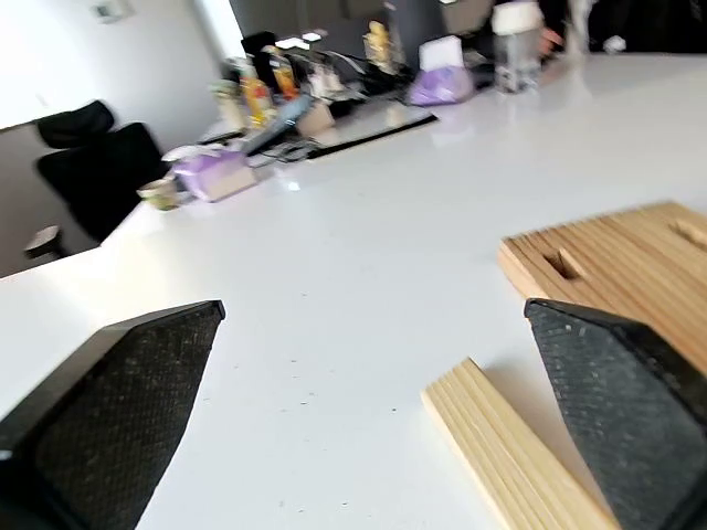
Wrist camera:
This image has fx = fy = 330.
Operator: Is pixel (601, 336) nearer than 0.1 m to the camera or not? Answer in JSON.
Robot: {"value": true}
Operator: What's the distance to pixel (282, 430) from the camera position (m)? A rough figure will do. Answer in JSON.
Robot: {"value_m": 0.22}
